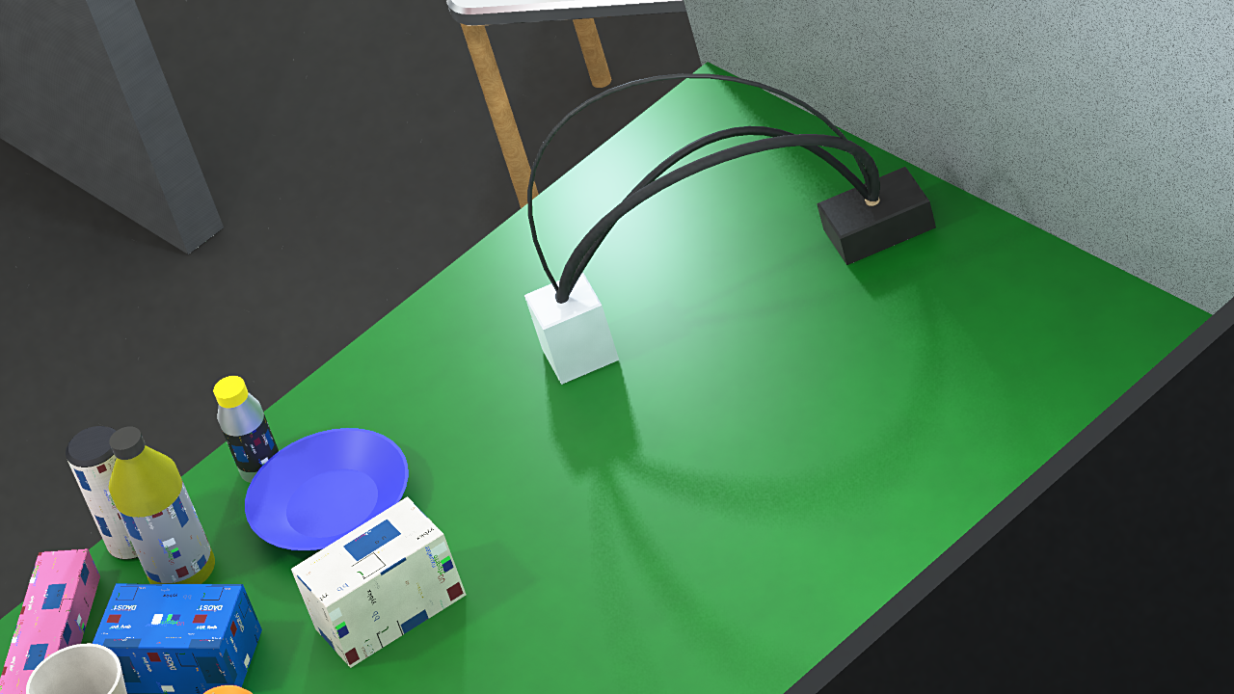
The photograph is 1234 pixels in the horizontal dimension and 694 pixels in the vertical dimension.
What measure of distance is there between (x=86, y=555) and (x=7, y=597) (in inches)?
57.32

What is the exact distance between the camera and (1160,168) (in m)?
3.741

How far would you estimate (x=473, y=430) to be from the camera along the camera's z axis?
3.946 meters

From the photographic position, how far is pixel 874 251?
3993 millimetres

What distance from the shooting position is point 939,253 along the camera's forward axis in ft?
13.048

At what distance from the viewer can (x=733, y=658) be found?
11.983 ft

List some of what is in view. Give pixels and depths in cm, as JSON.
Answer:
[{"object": "box", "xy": [379, 581], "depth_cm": 371.8}]

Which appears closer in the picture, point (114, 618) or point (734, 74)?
point (114, 618)

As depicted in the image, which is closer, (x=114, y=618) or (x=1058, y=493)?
(x=1058, y=493)

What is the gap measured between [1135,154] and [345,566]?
80.5 cm

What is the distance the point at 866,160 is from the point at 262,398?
67.78 inches

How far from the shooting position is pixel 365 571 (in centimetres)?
371.9

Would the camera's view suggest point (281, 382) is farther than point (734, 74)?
Yes

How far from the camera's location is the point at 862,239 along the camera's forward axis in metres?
3.979

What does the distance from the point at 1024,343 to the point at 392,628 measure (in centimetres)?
64.5

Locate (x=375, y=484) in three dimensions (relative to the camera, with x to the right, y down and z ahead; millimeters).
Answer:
(-228, 130, 3916)

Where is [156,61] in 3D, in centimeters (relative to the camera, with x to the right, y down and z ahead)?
(-61.6, -38.2, 554.6)

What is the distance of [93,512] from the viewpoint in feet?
12.756
